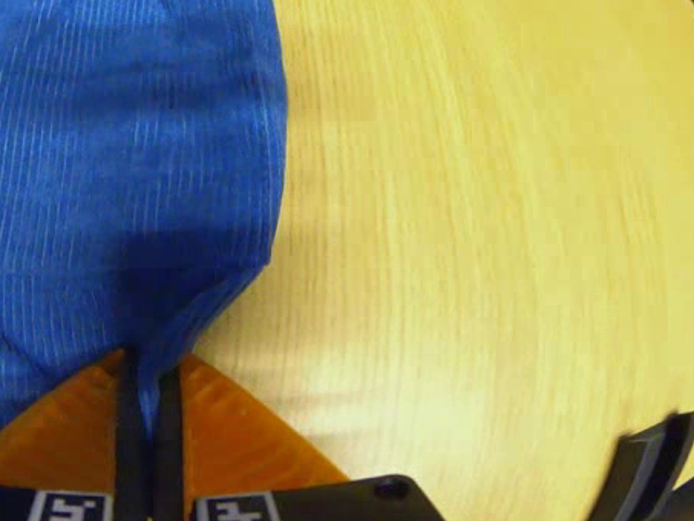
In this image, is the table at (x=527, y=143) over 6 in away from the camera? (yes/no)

yes

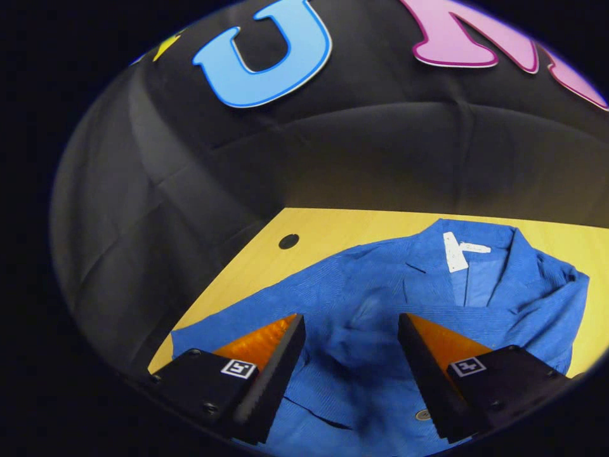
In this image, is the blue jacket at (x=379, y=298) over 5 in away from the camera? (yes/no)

yes

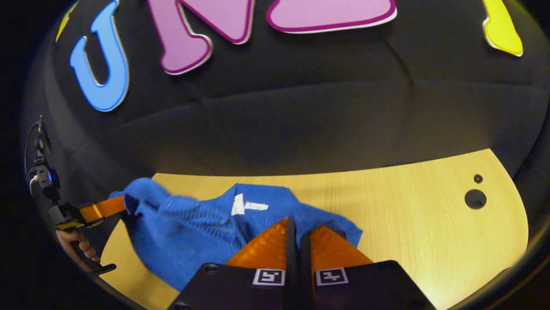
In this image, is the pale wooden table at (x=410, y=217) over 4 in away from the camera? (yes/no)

yes

